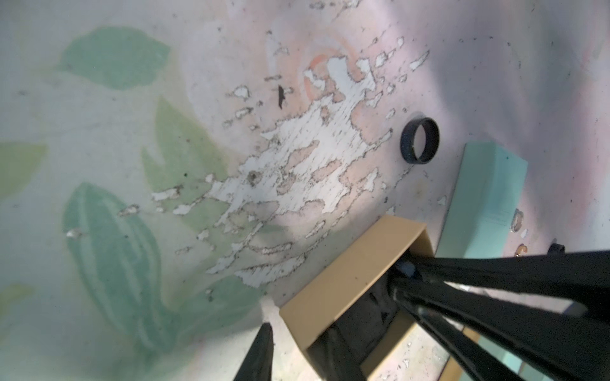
relative position of the tan box at 320,306 wrt fingertips in gripper coords
Reply in plain English. Answer: To get to the tan box at 320,306: 0.4 in to the right, 0.4 in up and 0.1 in forward.
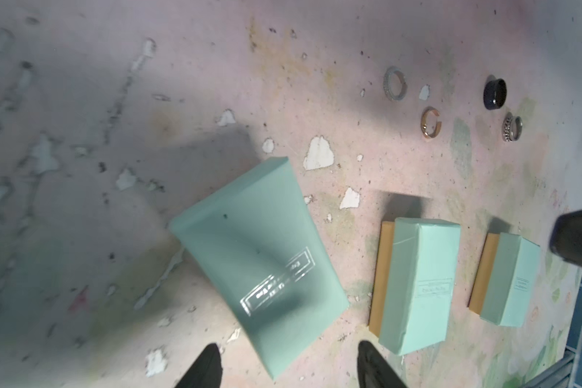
relative position of the mint-green box at 249,233 wrt fingertips in gripper coords
Reply in plain English. Answer: To get to the mint-green box at 249,233: 0.6 in to the left, 1.5 in up and 0.6 in forward.
